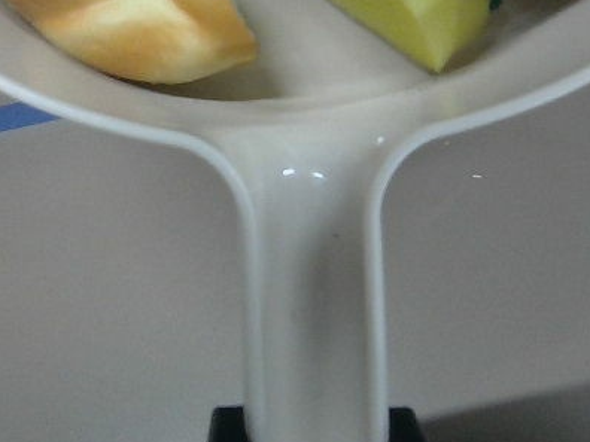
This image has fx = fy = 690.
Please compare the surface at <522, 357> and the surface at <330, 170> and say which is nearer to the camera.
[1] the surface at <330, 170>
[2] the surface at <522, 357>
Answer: 1
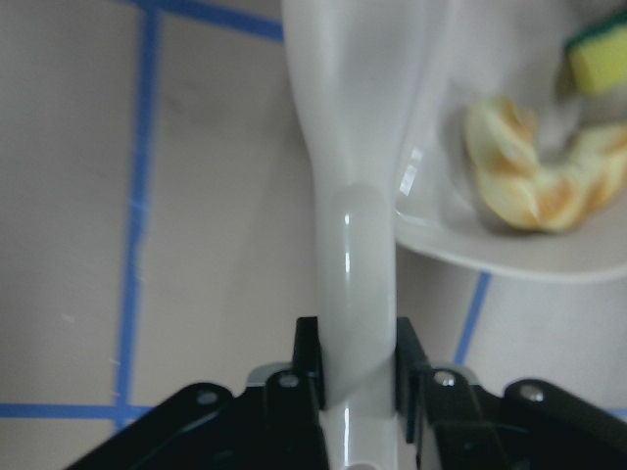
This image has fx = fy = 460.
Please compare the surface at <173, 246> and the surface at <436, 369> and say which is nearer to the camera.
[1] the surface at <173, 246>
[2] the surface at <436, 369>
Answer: 2
